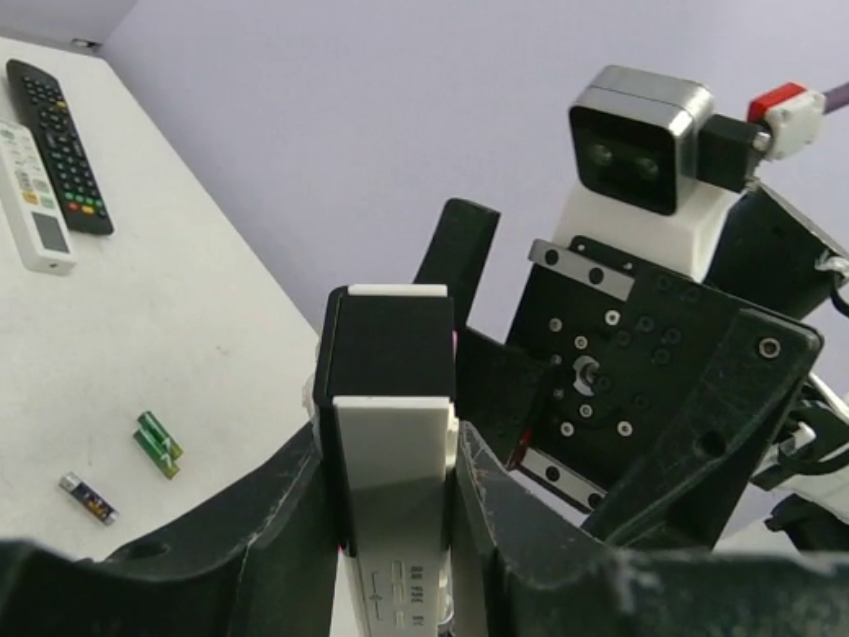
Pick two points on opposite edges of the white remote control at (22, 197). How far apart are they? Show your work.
True size ≈ 4.0 cm
Endpoints: (4, 204), (51, 187)
Apparent size = sqrt((51 - 4)^2 + (204 - 187)^2) = 50 px
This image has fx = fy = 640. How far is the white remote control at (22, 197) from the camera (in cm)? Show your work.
Distance = focal length * true size / apparent size = 640 * 4.0 / 50 = 51.2 cm
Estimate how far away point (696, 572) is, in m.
0.033
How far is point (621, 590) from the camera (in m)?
0.032
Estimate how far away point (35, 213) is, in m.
0.503
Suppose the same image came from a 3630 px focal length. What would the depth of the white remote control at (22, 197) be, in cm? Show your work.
Distance = focal length * true size / apparent size = 3630 * 4.0 / 50 = 290.4 cm
